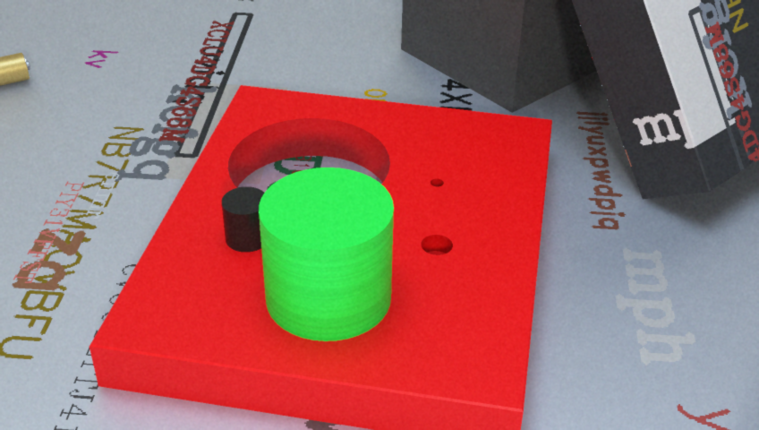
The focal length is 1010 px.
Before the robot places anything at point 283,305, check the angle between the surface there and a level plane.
About 90 deg.
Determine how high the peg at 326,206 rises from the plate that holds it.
About 0.03 m.
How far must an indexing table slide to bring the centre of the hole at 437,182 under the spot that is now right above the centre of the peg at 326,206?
About 0.06 m.
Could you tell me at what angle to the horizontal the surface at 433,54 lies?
About 90 deg.
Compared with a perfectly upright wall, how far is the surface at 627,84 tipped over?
About 0 deg.
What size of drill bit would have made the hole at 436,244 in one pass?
About 0.01 m.
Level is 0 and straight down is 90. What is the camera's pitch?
About 38 deg.
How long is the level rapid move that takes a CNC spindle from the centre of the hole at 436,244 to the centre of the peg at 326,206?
About 0.04 m.
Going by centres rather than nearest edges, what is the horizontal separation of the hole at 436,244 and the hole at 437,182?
About 0.03 m.
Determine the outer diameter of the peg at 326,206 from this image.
About 0.03 m.
